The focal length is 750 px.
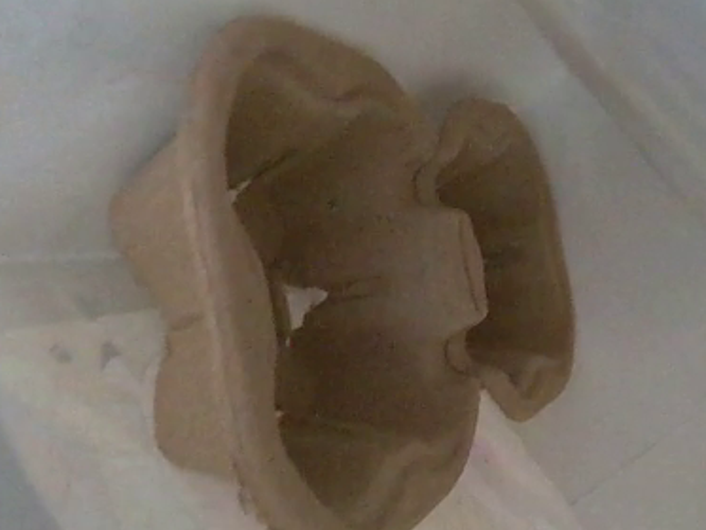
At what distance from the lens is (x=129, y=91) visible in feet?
0.446

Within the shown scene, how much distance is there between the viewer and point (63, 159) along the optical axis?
5.51 inches

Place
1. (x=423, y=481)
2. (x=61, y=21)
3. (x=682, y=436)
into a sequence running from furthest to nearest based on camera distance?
(x=682, y=436)
(x=423, y=481)
(x=61, y=21)

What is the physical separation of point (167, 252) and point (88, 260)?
4.6cm

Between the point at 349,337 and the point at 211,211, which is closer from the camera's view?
the point at 211,211

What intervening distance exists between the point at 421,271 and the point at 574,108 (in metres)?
0.137

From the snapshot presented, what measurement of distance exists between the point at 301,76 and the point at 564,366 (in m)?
0.173

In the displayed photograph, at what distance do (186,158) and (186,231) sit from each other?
12 mm

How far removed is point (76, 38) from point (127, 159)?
0.037 m

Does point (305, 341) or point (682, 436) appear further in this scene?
point (682, 436)

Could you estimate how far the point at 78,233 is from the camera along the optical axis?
16.3 cm

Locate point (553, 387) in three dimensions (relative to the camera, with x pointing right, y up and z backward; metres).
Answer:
(0.074, -0.045, -0.269)

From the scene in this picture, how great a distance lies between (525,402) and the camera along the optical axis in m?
0.252

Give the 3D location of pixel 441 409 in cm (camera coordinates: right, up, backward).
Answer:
(2.3, -3.7, -18.7)

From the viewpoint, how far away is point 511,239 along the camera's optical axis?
295mm

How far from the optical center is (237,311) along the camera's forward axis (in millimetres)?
118

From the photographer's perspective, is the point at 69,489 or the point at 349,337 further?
the point at 349,337

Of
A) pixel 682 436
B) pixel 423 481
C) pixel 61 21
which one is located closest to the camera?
pixel 61 21

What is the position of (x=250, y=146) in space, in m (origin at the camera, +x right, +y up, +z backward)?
(-0.022, 0.026, -0.170)

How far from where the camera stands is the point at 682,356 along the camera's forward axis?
28.3 centimetres

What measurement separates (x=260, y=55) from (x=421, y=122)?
0.077 metres

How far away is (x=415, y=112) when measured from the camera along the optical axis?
0.673ft

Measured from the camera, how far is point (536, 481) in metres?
0.301
